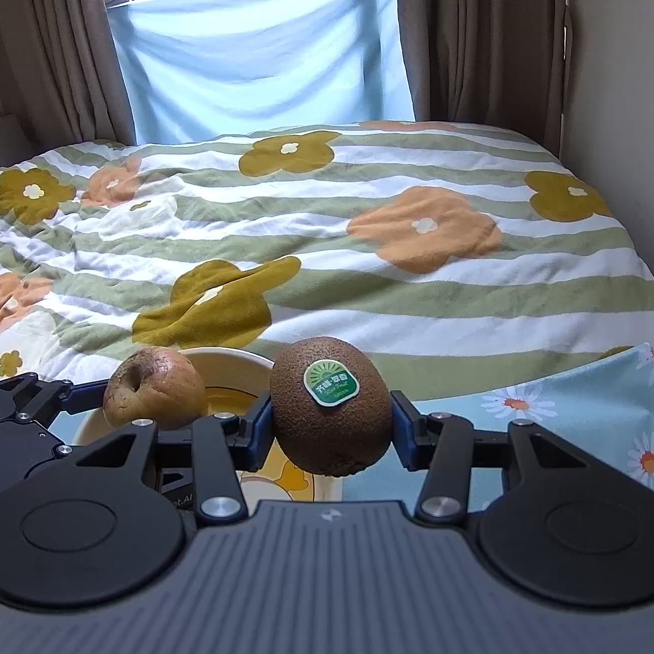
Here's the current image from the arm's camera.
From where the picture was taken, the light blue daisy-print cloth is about 230 millimetres away.
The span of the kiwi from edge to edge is 40 millimetres.
